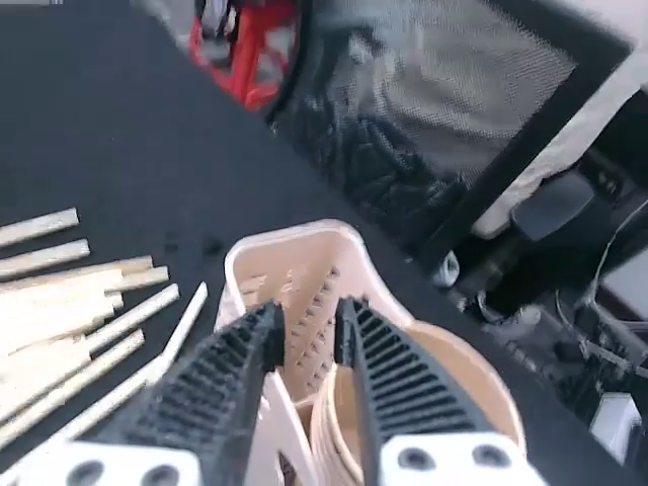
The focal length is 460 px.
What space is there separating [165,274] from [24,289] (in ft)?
0.319

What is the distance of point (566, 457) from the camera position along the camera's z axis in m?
0.413

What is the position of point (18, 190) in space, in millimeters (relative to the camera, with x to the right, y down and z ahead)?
(-243, -36, 373)

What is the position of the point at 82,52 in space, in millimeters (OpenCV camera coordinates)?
(-252, -195, 492)

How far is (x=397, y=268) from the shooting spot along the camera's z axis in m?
0.473

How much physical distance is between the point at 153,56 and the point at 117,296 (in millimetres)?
309

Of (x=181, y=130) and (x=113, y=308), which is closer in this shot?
(x=113, y=308)

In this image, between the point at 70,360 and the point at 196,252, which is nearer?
the point at 70,360

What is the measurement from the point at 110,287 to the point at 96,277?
0.013 m

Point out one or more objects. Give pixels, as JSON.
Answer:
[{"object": "basket", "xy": [295, 267]}, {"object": "chair", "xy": [446, 112]}]

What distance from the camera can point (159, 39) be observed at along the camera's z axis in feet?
1.806

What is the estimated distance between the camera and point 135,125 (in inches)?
18.10

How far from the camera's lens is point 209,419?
3.36 inches

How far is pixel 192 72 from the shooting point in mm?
540

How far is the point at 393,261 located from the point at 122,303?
0.261 meters

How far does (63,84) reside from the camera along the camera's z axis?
0.456m

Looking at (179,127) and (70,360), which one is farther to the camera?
(179,127)

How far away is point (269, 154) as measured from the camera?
0.507 m
